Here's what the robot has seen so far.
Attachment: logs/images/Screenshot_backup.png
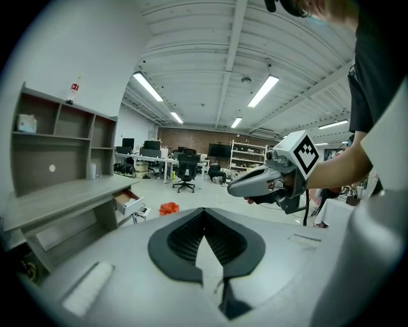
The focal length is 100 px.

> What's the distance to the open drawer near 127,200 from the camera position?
0.65 meters.
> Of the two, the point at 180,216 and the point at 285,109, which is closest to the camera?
The point at 180,216.
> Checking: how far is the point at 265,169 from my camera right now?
0.19 meters.
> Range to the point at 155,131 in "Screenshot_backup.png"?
5.08 meters.
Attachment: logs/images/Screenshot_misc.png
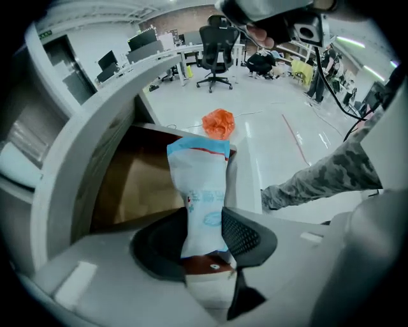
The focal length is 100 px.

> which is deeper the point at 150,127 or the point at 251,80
The point at 251,80.
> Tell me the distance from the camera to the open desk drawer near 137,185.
0.14 meters.
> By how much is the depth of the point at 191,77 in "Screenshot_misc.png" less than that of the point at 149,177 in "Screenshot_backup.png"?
1.21 meters.
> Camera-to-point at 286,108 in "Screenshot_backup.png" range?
2.23 meters.
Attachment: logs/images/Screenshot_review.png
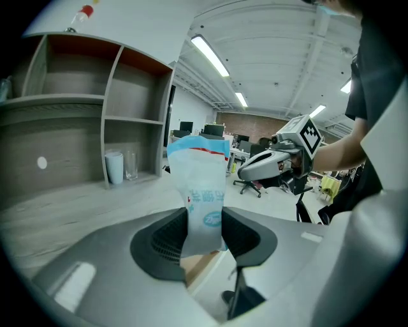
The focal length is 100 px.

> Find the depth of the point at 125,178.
0.38 meters.
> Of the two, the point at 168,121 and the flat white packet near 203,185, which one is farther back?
The point at 168,121.
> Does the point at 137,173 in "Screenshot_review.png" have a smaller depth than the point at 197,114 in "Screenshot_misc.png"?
Yes.
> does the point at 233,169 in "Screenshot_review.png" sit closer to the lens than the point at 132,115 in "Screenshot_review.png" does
No.
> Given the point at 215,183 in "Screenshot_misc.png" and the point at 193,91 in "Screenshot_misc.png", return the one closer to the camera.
The point at 215,183 in "Screenshot_misc.png".
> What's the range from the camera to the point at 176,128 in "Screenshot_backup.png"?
5.17 meters.
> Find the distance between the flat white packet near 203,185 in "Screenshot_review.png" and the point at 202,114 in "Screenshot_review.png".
5.14 meters.
